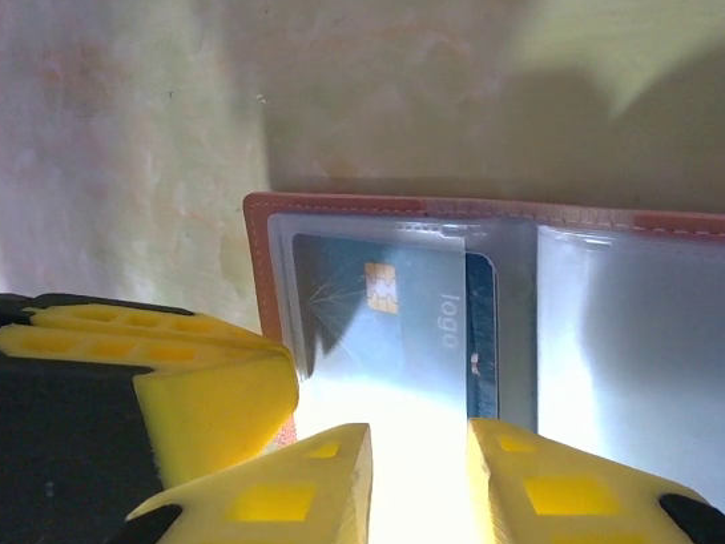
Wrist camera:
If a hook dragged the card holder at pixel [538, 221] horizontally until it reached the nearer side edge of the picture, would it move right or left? right
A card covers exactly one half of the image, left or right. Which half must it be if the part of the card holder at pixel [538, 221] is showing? left
